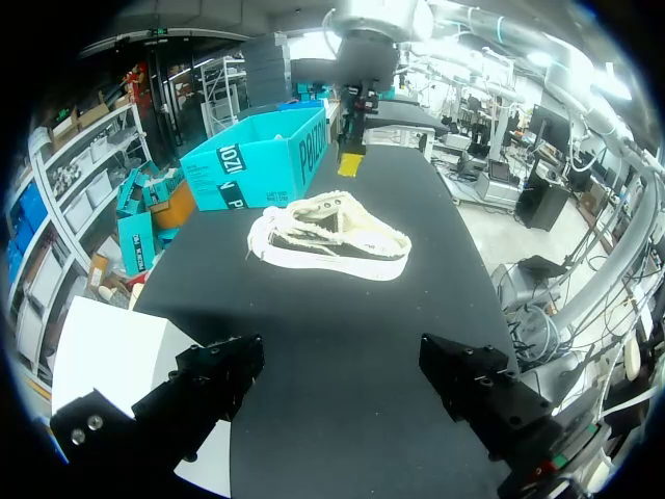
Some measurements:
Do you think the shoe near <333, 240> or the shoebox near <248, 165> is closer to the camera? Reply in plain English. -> From the camera's viewpoint, the closer of the shoe near <333, 240> and the shoebox near <248, 165> is the shoe.
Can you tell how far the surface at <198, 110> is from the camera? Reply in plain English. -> In this image, the depth of the surface at <198, 110> is roughly 243 centimetres.
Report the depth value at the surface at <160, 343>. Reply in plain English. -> The distance between the lens and the surface at <160, 343> is 12 centimetres.
